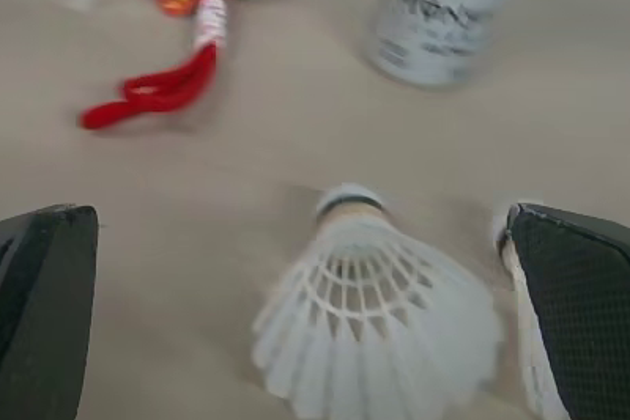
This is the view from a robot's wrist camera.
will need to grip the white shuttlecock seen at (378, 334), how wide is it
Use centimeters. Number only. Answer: 6.5
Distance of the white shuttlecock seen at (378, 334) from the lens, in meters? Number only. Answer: 0.198
